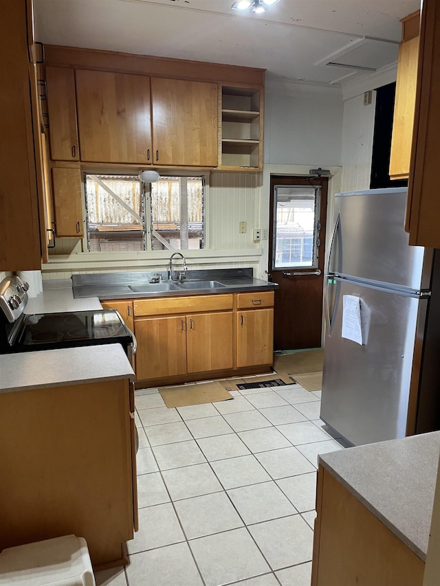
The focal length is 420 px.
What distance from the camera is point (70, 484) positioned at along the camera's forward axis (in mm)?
1732

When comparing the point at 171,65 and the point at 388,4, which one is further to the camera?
the point at 171,65

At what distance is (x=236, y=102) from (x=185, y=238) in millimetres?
1398

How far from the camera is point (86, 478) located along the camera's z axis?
1755 millimetres

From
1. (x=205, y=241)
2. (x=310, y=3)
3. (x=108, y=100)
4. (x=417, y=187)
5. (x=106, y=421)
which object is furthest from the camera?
(x=205, y=241)

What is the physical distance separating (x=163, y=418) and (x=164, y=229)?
70.6 inches

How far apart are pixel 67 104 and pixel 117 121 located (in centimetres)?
40

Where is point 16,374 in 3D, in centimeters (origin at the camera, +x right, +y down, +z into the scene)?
(-83, 33, 172)

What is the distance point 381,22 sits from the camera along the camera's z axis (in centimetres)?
278

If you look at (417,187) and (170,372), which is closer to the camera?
(417,187)

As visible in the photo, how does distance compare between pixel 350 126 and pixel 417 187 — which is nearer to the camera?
pixel 417 187

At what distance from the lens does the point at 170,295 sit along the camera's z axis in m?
3.62

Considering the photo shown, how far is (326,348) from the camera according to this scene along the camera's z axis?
2.97 metres

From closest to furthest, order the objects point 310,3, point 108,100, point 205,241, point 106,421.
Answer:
point 106,421
point 310,3
point 108,100
point 205,241

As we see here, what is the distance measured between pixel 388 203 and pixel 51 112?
103 inches

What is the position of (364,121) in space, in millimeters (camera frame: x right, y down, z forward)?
(1430, -1707, 4188)

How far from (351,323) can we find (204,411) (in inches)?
53.5

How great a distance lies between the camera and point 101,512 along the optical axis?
179cm

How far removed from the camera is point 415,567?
36.1 inches

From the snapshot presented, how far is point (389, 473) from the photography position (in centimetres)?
116

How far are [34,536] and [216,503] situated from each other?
3.05 feet

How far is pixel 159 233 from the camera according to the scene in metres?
4.05

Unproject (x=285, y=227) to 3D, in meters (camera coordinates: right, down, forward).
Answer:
(0.71, -0.72, 4.58)
